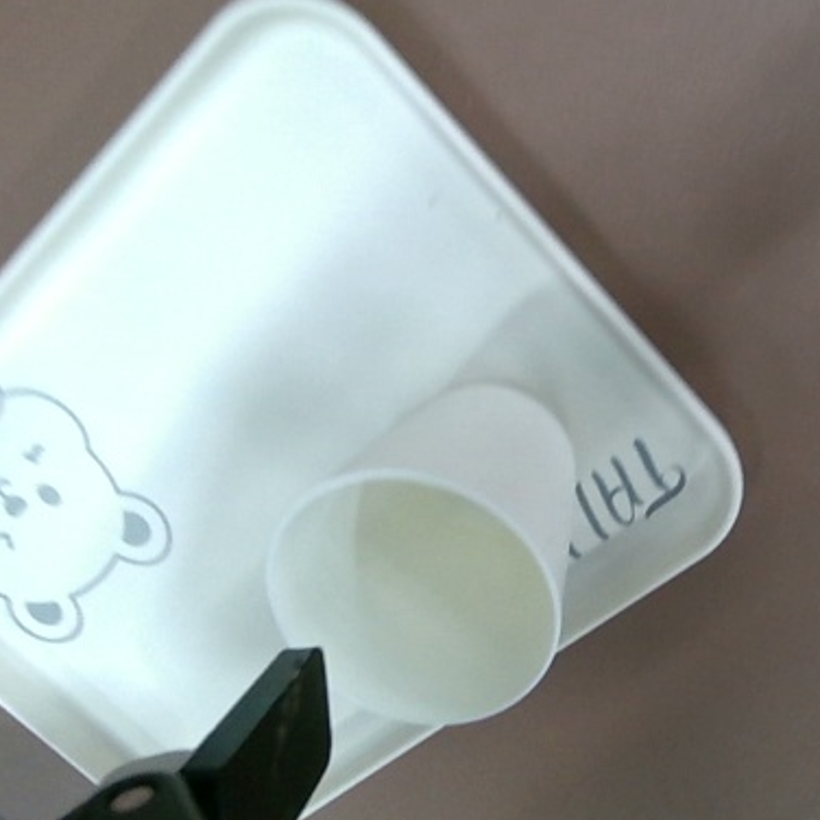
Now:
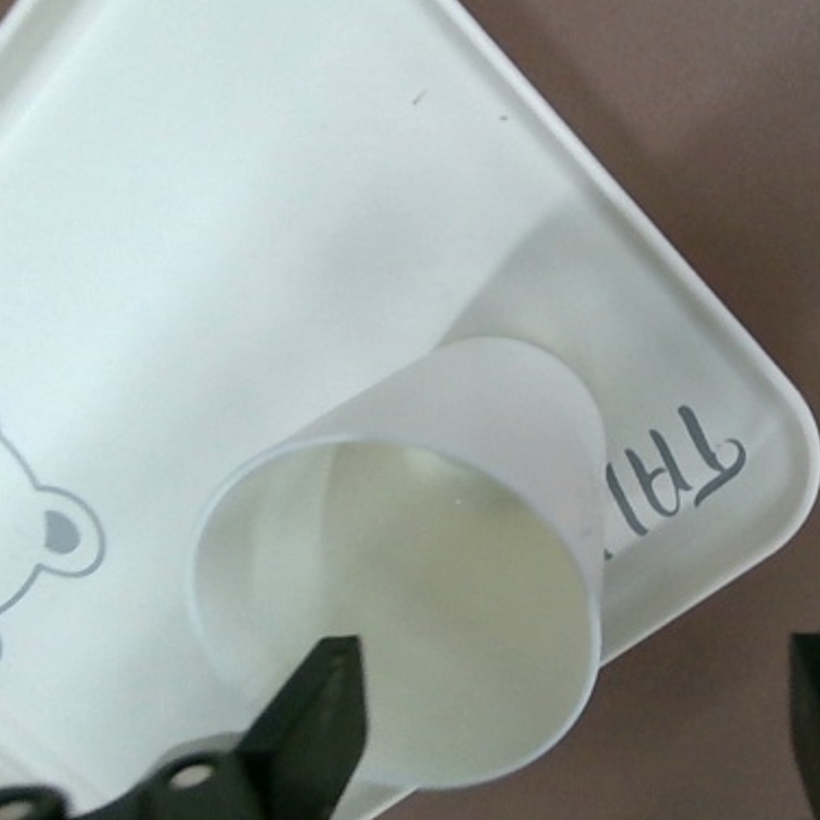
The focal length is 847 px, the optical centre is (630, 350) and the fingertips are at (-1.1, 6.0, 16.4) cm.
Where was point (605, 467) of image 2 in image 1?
[574, 487]
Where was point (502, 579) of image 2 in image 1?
[492, 573]
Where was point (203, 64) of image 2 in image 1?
[267, 177]
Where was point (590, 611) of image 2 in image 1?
[554, 605]
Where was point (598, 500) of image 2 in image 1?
[566, 516]
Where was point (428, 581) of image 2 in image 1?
[436, 575]
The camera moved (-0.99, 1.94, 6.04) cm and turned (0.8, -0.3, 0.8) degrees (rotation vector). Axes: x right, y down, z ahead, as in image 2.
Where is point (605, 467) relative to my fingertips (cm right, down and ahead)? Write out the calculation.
In image 1: (574, 487)
Lens distortion: small
Corrected for the turn = (574, 487) rotated by (-0.8, 0.3, -0.8) degrees = (580, 500)
Parallax in y = 500 − 467 = 33 px
Pixels from centre = 500 − 350 = 150 px
Depth = (focal length × move down − pixels from centre × move ahead) ÷ parallax = (847 × 1.94 − 150 × 6.04) ÷ 33 = (1643.18 − 906) ÷ 33 = 737.18 ÷ 33 = 22.3 cm
Right of the camera = (x − centre x) × depth ÷ focal length = (605 − 630) × 22.3 ÷ 847 = -0.7 cm
Down from the camera = (y − centre y) × depth ÷ focal length = (467 − 350) × 22.3 ÷ 847 = 3.1 cm
Offset = (right, down, depth) − fingertips = (-0.7, 3.1, 22.3) − (-1.1, 6.0, 16.4) = (0.4, -2.9, 5.9) cm
Between the fingers? no
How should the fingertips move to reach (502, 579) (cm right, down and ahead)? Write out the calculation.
In image 1: (492, 573)
Lens distortion: small
Corrected for the turn = (492, 573) rotated by (-0.8, 0.3, -0.8) degrees = (499, 587)
Parallax in y = 587 − 579 = 8 px, too small to triangulate
Depth by eye ≈ 20.5 cm
Right of the camera = (x − centre x) × depth ÷ focal length = (502 − 630) × 20.5 ÷ 847 = -3.1 cm
Down from the camera = (y − centre y) × depth ÷ focal length = (579 − 350) × 20.5 ÷ 847 = 5.5 cm
Offset = (right, down, depth) − fingertips = (-3.1, 5.5, 20.5) − (-1.1, 6.0, 16.4) = (-2.0, -0.5, 4.1) cm
Between the fingers? no
